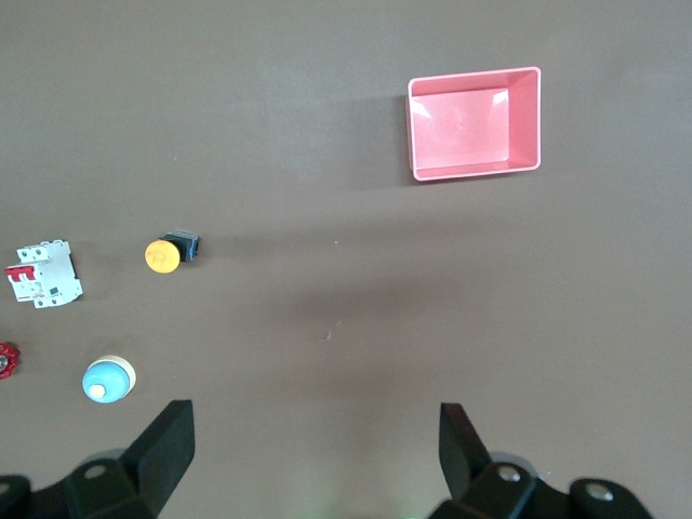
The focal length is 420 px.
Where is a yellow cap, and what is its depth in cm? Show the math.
Position in the image: (162, 254)
Edges: (145, 256), (180, 256)
Size in the image = 180 − 145 = 35 px
Actual size ≈ 4.0 cm
Depth = focal length × actual size ÷ size in the image = 420 × 4.0 ÷ 35 = 48.0 cm
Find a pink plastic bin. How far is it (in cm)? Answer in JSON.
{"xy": [474, 123], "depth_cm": 52.6}
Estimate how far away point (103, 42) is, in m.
0.494
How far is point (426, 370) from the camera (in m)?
0.607
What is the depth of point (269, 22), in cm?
49.4
